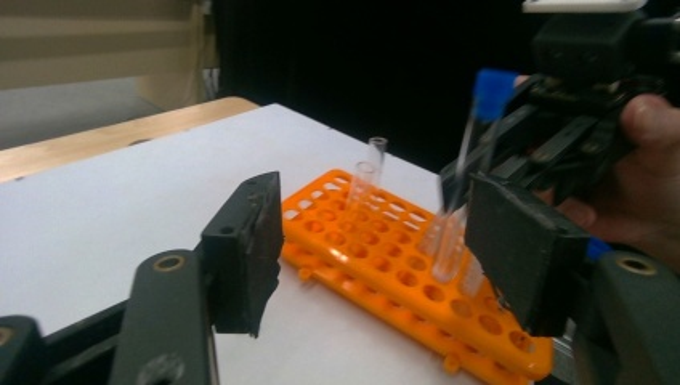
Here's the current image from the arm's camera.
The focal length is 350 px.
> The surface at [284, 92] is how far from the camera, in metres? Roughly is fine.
1.48 m
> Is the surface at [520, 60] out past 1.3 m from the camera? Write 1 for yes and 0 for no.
0
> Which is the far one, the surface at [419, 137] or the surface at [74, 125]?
The surface at [74, 125]
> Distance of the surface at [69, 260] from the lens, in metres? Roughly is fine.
0.28 m
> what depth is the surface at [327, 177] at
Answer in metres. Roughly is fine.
0.38 m
